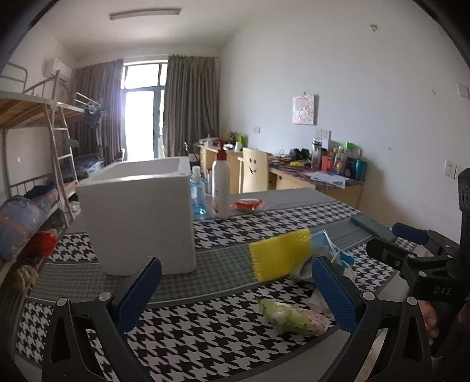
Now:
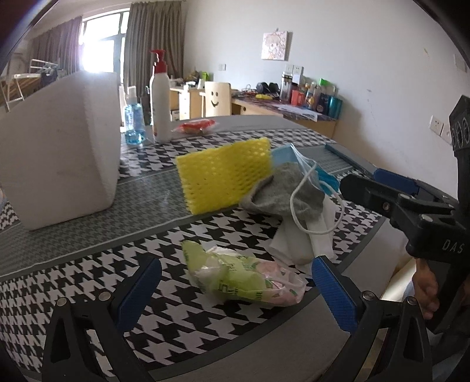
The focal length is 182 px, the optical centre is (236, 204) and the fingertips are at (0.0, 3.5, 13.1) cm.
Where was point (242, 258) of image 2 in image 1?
[294, 308]
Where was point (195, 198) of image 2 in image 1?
[262, 271]
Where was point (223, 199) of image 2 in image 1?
[279, 272]
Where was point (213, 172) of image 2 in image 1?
[274, 254]
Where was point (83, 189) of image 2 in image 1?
[176, 257]
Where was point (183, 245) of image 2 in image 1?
[261, 301]
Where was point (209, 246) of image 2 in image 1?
[274, 302]
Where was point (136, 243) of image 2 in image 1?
[221, 299]
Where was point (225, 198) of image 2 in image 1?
[281, 271]
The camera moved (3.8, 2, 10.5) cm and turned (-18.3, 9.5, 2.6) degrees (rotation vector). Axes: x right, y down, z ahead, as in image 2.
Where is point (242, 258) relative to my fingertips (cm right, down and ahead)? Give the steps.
In image 1: (294, 308)
Lens distortion: too large to triangulate
Estimated depth ≈ 11.8 cm
Right of the camera = (x - centre x) × depth / focal length = (242 - 236) × 11.8 / 182 = 0.4 cm
Down from the camera = (y - centre y) × depth / focal length = (258 - 204) × 11.8 / 182 = 3.5 cm
Offset = (right, down, depth) - fingertips = (0.4, 3.5, 11.8) - (0.0, 3.5, 13.1) = (0.4, 0.0, -1.3) cm
Between the fingers? yes
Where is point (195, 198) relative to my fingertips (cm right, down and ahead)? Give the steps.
In image 1: (262, 271)
Lens distortion: too large to triangulate
Estimated depth ≈ 17.7 cm
Right of the camera = (x - centre x) × depth / focal length = (195 - 236) × 17.7 / 182 = -4.0 cm
Down from the camera = (y - centre y) × depth / focal length = (198 - 204) × 17.7 / 182 = -0.6 cm
Offset = (right, down, depth) - fingertips = (-4.0, -0.6, 17.7) - (0.0, 3.5, 13.1) = (-4.0, -4.1, 4.6) cm
Between the fingers? no
